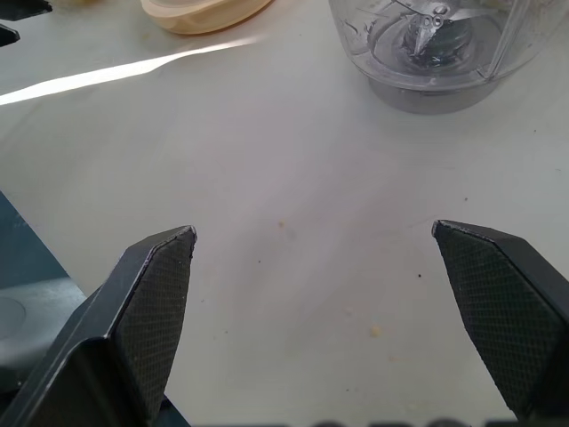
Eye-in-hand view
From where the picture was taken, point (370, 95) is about 0.192 meters away.
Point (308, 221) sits 0.166 meters from the camera.
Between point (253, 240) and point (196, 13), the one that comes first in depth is point (253, 240).
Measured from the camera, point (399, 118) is 0.180 meters away.
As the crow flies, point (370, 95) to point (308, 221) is 0.081 meters.
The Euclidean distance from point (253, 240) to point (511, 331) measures 0.115 meters.
